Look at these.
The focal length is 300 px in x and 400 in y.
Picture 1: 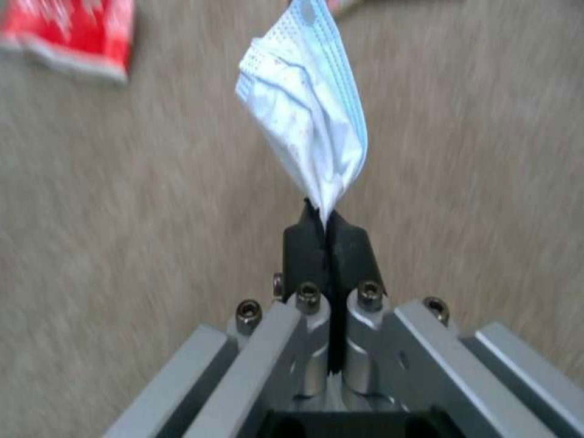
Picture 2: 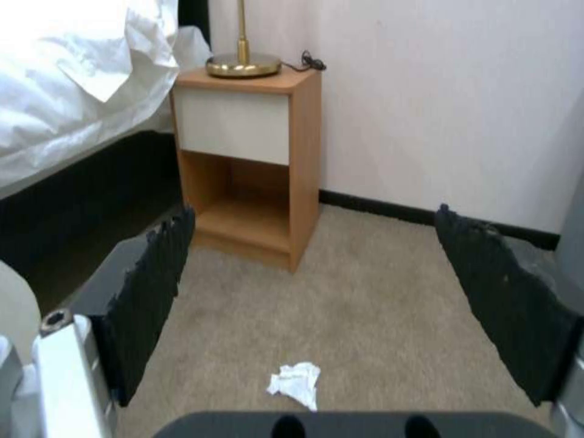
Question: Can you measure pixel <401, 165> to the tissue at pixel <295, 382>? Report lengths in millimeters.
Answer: 717 mm

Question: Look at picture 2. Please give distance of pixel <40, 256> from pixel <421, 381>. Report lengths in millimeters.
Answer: 896 mm

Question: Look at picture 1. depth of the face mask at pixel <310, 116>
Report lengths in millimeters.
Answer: 127 mm

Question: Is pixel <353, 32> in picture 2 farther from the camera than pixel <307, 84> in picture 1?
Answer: yep

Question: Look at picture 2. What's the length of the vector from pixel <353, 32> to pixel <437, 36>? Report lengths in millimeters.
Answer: 260 mm

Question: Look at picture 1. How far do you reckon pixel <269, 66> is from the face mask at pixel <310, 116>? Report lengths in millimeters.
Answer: 24 mm

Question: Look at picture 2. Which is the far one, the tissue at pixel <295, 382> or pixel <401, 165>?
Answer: pixel <401, 165>

